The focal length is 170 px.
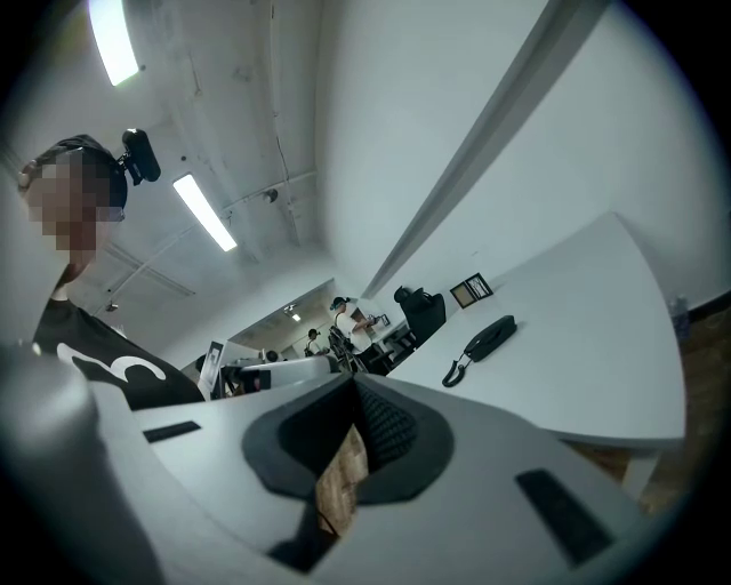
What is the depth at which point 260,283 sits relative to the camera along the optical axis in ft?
9.914

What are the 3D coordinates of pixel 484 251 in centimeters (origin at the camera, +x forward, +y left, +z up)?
(101.3, -82.1, 26.5)

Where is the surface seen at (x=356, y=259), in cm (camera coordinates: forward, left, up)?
(244.6, 8.9, 44.6)

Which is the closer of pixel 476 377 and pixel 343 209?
pixel 476 377

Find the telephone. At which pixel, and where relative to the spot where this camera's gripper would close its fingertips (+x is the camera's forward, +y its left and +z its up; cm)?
(488, 337), offset (32.0, -36.8, -8.1)

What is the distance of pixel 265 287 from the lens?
9.941 ft

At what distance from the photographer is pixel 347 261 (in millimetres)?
2757

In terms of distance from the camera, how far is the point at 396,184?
45.30 inches

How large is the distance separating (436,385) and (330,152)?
2.144 metres

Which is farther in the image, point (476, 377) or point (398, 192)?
point (398, 192)

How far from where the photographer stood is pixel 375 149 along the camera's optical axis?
109.9cm

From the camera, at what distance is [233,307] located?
2.796m

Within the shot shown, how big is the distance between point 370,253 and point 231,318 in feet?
9.202

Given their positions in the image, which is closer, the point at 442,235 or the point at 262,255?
the point at 442,235

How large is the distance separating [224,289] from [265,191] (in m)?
2.178

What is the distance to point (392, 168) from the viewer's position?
1095 mm

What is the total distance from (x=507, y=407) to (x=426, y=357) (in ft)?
1.722

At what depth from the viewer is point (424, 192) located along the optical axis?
1.009 m
